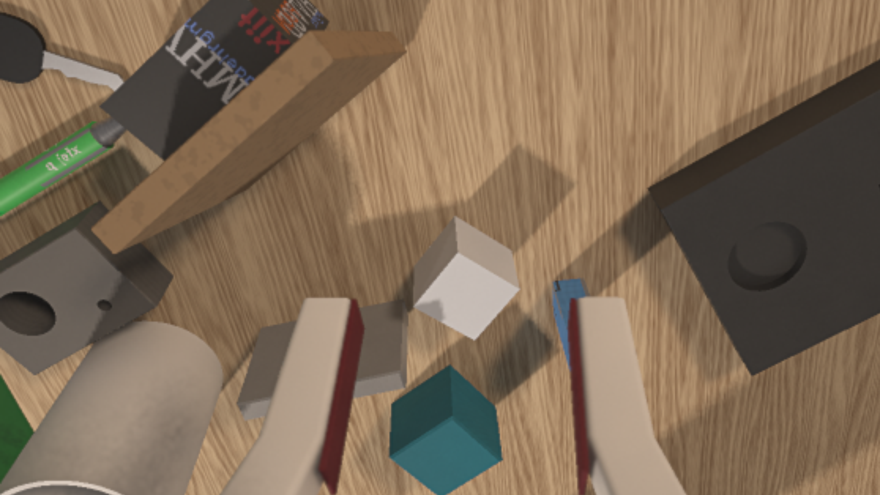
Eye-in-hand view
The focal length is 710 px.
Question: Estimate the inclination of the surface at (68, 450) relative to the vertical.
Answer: 0 deg.

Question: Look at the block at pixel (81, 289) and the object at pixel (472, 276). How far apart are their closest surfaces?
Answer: 10.5 cm.

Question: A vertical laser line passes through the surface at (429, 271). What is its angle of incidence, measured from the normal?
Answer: 89 deg.

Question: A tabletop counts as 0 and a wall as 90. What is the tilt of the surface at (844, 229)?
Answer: 0 deg.

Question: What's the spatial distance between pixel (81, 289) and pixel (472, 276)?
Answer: 15.7 cm.

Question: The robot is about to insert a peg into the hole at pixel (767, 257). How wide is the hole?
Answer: 3.6 cm.

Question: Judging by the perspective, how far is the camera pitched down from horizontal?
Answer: 60 deg.

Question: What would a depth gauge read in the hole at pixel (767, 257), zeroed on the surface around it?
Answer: 0.5 cm.

